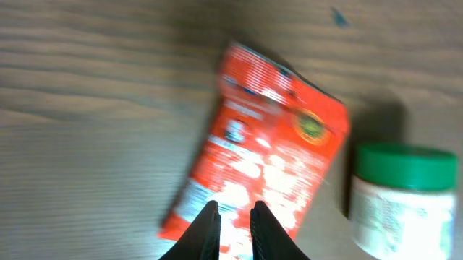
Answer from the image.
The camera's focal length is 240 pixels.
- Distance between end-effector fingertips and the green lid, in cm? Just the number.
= 13.5
